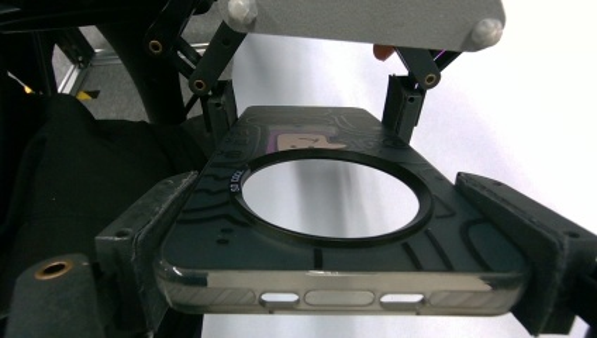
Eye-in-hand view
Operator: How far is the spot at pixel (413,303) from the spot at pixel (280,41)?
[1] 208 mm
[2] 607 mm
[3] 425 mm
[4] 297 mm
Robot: [4]
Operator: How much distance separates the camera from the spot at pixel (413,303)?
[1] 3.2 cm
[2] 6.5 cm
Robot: [2]
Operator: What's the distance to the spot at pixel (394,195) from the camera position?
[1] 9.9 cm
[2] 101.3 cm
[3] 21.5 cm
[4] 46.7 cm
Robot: [3]
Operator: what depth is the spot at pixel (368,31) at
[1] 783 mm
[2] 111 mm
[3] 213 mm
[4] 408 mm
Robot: [2]
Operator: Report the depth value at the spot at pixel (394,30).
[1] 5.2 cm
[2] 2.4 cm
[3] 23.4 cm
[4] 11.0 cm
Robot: [4]
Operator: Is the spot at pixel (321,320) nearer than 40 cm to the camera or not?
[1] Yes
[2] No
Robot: [1]
